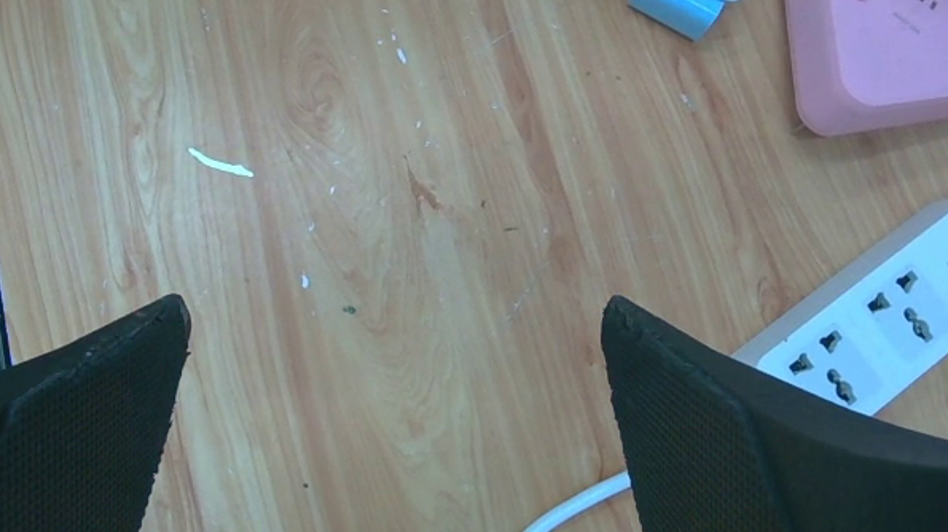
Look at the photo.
Q: Lateral offset, tool tip to the white power strip at (897, 309)? I need it in cm.
A: right: 22.5
Q: does the teal charger fall within 50 cm of gripper tips
A: Yes.
Q: need to line the fingers up with the socket at (907, 51), which way, left or right?
A: right
